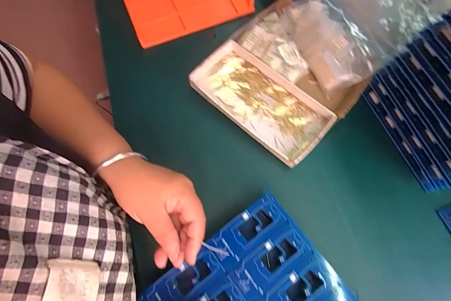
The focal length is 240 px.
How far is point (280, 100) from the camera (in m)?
0.328
